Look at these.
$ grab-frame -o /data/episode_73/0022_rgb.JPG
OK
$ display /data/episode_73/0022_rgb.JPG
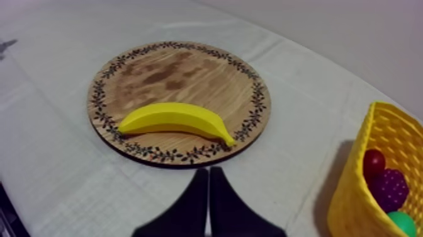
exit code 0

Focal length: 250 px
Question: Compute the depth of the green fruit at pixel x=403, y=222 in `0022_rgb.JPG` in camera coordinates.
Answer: 22.6 centimetres

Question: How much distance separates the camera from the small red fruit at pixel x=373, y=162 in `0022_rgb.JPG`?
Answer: 30.6 centimetres

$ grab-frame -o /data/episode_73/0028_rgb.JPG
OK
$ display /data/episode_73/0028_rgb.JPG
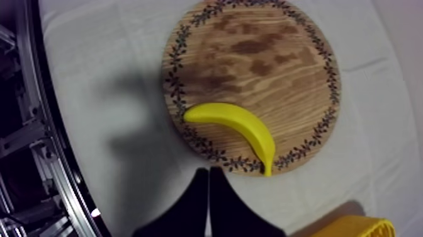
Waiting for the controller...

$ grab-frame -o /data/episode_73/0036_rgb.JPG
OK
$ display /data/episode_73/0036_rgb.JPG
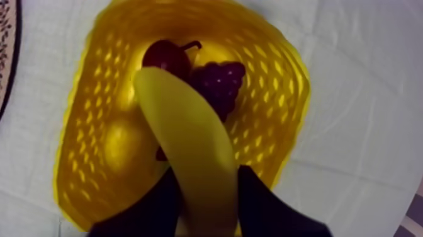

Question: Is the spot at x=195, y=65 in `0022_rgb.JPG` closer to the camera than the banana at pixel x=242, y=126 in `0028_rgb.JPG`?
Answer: No

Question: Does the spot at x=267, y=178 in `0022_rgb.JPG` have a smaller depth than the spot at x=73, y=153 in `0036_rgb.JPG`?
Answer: No

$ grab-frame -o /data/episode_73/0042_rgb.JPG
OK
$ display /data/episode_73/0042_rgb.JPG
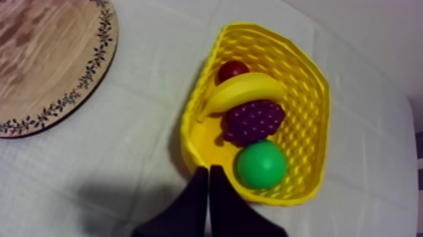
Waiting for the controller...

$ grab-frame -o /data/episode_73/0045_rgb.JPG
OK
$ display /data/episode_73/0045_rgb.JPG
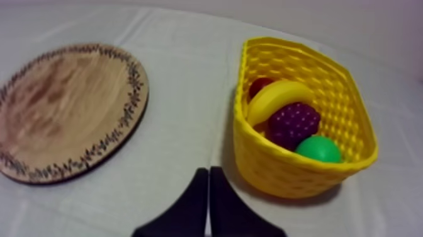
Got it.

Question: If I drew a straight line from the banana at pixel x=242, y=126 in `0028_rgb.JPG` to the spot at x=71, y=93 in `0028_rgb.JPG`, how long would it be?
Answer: 25.5 centimetres

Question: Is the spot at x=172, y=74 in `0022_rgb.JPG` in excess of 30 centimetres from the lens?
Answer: Yes

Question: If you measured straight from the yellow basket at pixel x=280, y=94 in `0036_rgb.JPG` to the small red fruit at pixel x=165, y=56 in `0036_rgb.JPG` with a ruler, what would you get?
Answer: 11.1 centimetres

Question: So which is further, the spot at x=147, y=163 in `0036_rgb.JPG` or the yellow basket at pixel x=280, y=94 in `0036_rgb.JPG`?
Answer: The spot at x=147, y=163 in `0036_rgb.JPG`

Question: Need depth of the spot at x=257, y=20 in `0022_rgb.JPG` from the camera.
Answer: 64.4 centimetres

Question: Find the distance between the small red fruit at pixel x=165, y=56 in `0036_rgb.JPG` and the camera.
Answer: 20.8 centimetres

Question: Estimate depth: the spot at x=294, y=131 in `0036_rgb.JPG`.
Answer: 19.5 centimetres

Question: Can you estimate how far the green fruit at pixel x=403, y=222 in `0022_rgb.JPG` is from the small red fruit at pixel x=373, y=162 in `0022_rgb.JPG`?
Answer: 10.6 centimetres

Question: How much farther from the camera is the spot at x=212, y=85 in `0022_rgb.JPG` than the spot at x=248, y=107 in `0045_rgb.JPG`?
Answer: 8.2 centimetres

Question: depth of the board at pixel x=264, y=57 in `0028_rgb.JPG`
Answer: 37.7 centimetres

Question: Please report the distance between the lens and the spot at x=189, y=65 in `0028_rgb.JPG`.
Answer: 34.8 centimetres

